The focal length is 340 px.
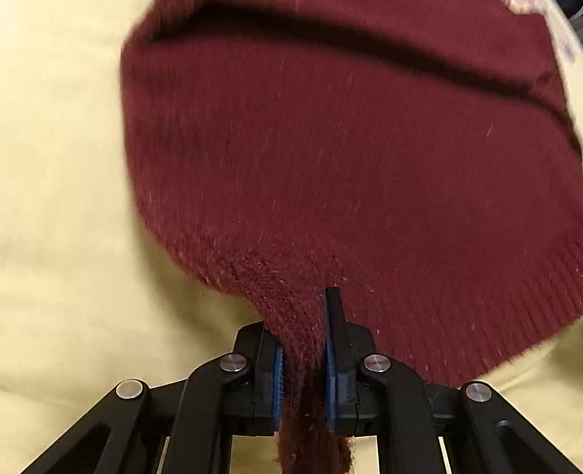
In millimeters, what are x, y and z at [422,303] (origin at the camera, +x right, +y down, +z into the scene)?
(84, 44, 207)

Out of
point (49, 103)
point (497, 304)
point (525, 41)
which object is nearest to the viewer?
point (49, 103)

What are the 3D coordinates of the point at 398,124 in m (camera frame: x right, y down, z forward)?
(0.076, -0.079, 0.225)

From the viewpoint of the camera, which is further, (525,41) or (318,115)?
(525,41)

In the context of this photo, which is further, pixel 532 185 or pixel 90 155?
pixel 532 185

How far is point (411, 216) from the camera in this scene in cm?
21.5

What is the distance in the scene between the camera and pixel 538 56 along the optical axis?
309 millimetres

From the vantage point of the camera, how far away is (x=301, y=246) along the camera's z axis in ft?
0.59

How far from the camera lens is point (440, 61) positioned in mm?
247

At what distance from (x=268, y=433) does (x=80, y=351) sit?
132 mm

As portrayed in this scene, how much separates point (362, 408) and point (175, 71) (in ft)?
0.62

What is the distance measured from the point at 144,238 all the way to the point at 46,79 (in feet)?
0.43

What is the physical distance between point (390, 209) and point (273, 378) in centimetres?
15.5

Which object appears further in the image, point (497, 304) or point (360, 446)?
point (497, 304)

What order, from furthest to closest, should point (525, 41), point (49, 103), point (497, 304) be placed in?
point (525, 41)
point (497, 304)
point (49, 103)

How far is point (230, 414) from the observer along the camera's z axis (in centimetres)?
7.3

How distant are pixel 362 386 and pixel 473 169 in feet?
0.74

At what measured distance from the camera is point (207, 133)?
17.6cm

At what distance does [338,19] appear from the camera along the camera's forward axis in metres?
0.21

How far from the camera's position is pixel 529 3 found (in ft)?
1.46

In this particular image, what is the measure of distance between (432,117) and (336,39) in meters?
0.10

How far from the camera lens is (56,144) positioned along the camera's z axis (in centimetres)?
16.1

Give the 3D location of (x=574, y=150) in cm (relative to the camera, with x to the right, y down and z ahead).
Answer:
(34.7, -9.9, 30.1)
